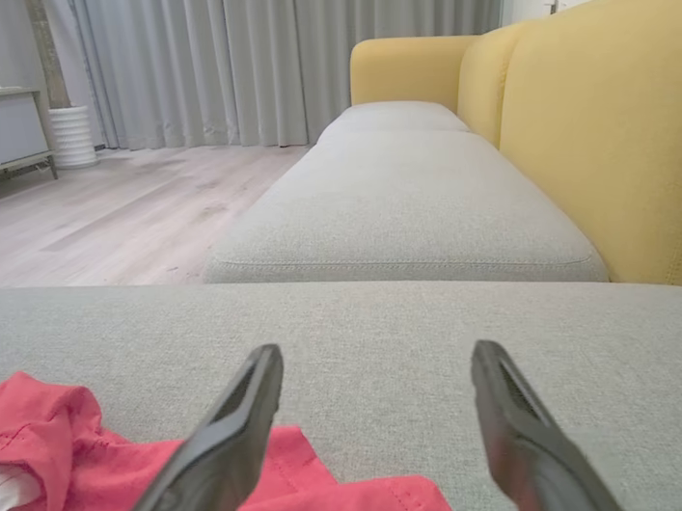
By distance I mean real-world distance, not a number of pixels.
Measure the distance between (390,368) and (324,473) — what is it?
97 millimetres

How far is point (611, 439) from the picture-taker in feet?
0.765

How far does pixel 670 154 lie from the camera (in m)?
0.541

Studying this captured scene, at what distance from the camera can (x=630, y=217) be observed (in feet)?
2.002

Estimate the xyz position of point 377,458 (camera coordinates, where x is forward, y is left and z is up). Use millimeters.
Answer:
(229, -18, -102)

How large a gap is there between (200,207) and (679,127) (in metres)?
1.972

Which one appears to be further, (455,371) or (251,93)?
(251,93)

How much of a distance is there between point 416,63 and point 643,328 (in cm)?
262.4

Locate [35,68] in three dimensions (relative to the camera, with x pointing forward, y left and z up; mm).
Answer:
(3242, 1927, 1168)

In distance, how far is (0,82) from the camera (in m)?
2.963

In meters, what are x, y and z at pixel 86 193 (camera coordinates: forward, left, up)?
(2.606, 1.323, 0.316)

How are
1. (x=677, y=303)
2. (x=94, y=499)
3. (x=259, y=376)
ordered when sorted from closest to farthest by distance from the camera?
(x=259, y=376), (x=94, y=499), (x=677, y=303)

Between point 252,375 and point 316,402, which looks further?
point 316,402

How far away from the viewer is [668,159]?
546 mm

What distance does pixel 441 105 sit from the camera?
273.5cm

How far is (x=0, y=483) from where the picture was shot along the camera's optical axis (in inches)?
7.49

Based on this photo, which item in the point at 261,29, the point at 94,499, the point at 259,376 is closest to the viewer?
the point at 259,376

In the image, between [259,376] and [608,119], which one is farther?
[608,119]

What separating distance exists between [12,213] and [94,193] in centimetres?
40.5

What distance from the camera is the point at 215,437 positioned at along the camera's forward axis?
0.259ft

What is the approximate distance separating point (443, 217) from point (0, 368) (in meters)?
0.537

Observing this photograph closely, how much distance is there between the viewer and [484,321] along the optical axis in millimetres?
360

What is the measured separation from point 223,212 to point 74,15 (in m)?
2.536
